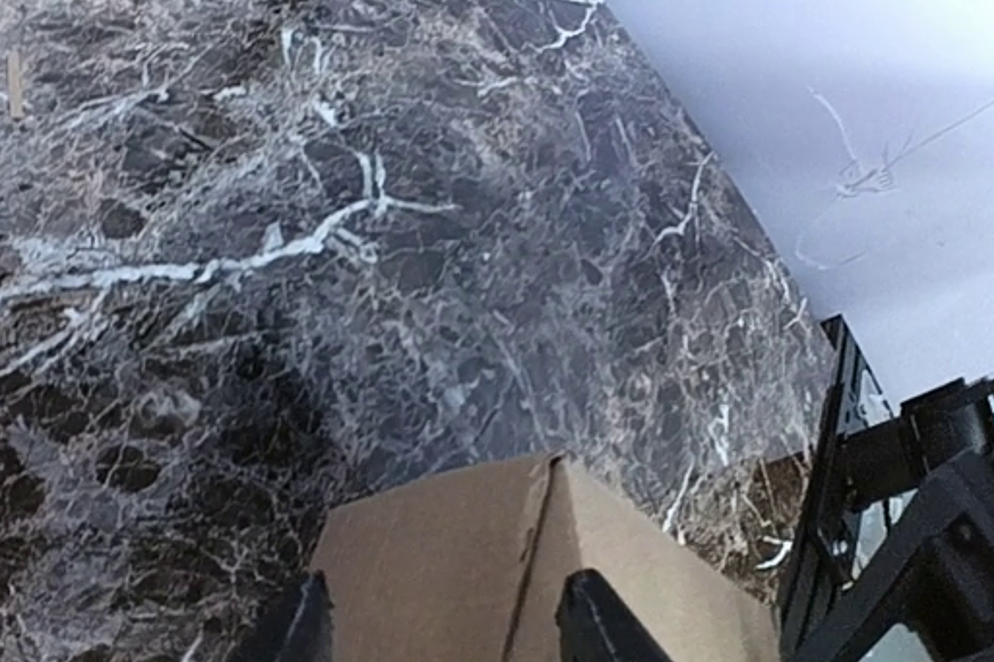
Euclidean distance to the plain brown paper box at column 446, row 568 from fingertips - 4 cm
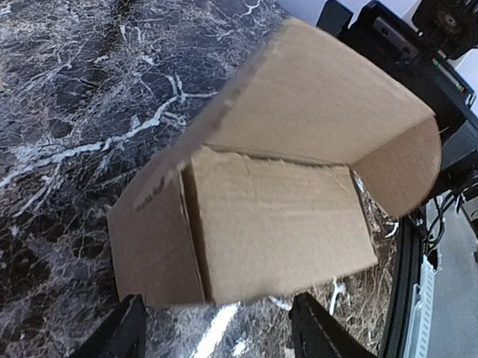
Euclidean distance to the plain brown paper box at column 244, row 212 from fingertips - 4 cm
